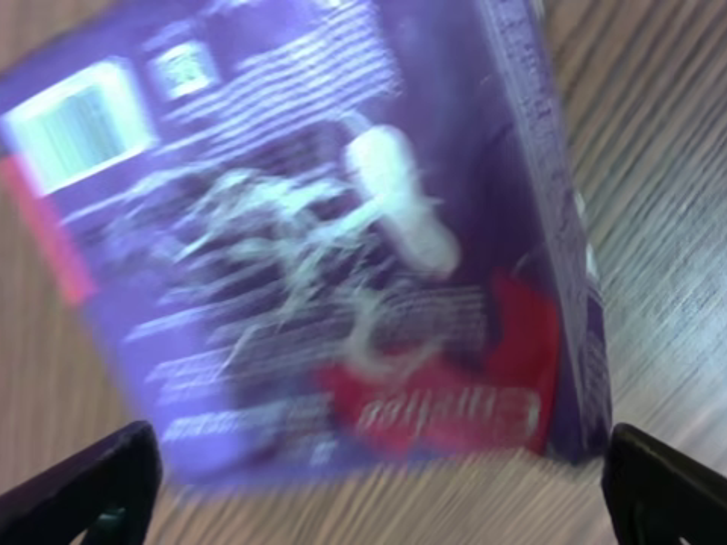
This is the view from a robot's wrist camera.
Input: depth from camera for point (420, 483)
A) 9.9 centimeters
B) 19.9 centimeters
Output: B
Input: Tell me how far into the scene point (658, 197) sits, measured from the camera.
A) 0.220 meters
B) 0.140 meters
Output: B
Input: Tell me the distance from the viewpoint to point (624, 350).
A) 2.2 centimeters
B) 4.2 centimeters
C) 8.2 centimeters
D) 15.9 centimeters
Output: D
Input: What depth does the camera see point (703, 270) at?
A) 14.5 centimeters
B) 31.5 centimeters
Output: A
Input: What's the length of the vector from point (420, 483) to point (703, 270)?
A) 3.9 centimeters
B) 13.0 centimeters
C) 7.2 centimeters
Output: B
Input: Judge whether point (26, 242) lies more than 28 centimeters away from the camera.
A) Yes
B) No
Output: B
